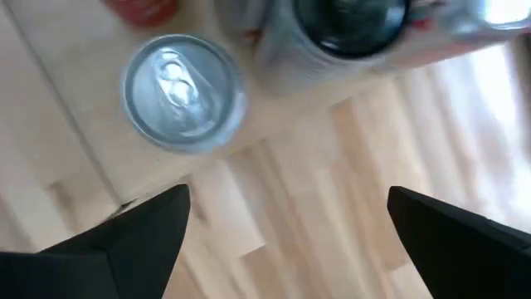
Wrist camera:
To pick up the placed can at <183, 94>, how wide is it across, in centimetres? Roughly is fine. about 6 centimetres
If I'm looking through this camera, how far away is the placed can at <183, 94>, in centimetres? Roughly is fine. about 13 centimetres
